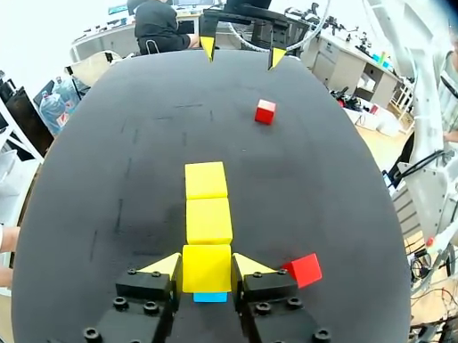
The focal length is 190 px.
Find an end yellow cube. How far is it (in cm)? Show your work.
Pixel: (204, 176)
Edge pixels: (186, 181), (225, 179)
Apparent span = √((225 - 186)² + (181 - 179)²) = 39 px
Real span ≈ 3.0 cm
Depth = focal length · real span / apparent span = 190 · 3.0 / 39 = 14.6 cm
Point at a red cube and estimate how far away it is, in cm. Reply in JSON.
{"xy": [303, 269], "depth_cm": 15.7}
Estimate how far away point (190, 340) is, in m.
0.146
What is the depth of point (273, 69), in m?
0.443
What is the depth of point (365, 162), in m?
0.267
